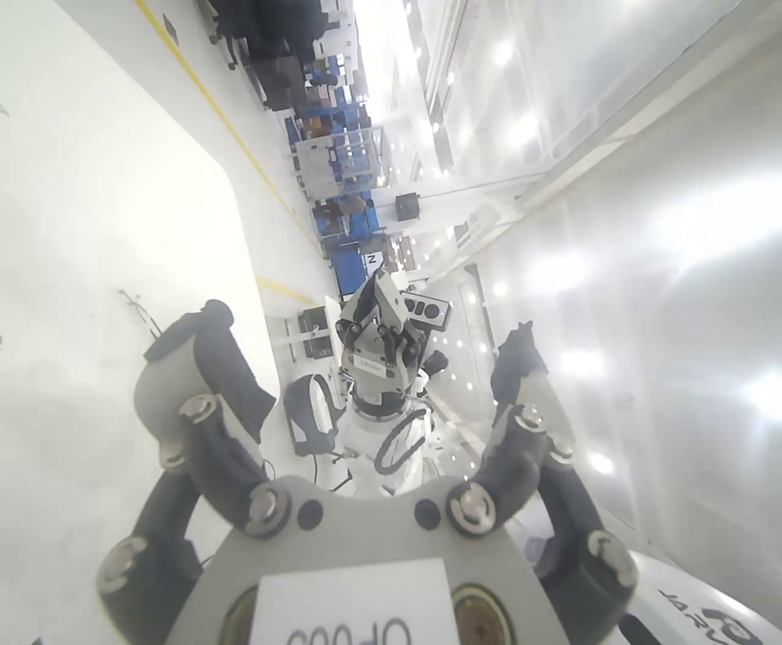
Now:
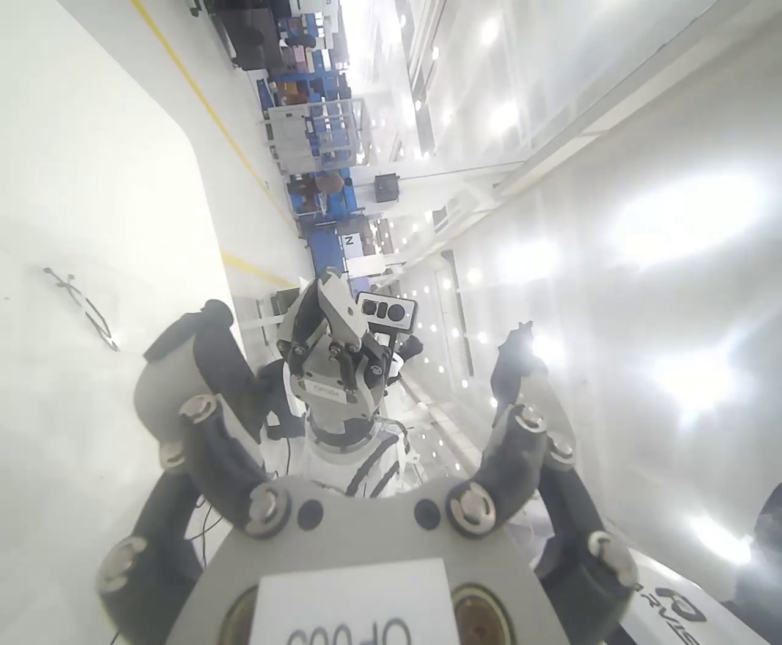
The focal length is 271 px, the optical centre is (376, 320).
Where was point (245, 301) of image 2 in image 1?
[275, 320]
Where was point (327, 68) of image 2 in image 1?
[348, 102]
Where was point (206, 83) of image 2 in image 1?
[241, 125]
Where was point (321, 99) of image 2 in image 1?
[343, 129]
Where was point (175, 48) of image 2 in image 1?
[216, 98]
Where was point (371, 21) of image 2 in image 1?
[388, 55]
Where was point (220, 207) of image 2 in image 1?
[252, 234]
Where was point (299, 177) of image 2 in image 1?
[324, 202]
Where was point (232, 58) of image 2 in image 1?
[263, 102]
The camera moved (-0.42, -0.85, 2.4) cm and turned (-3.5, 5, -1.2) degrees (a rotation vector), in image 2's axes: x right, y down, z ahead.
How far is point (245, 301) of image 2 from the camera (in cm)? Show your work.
Same point in image 1: (275, 320)
Lens distortion: small
Without the rotation = (275, 320) rotated by (3.5, -5, 1.2) degrees = (247, 301)
Shift in x = 247 − 245 = 2 px, too small to triangulate
Depth ≈ 238.7 cm
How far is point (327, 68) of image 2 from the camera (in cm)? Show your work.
Same point in image 1: (348, 102)
Lens distortion: small
Without the rotation = (348, 102) rotated by (3.5, -5, 1.2) degrees = (327, 69)
Shift in y = 69 − 68 = 1 px, too small to triangulate
Depth ≈ 495.7 cm
